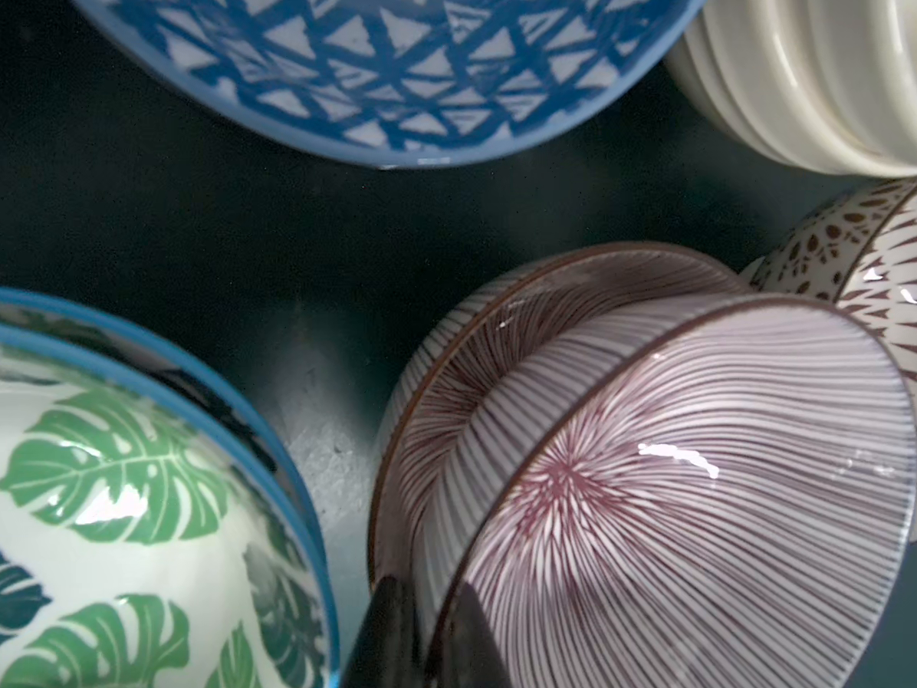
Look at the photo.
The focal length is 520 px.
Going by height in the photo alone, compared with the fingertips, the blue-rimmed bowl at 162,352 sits higher.
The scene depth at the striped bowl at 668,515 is 14.1cm.
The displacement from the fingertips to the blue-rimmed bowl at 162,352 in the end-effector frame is 4.4cm left, 4.5cm up and 1.1cm forward.
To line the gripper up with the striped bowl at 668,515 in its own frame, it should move 6.6cm right and 2.1cm down.
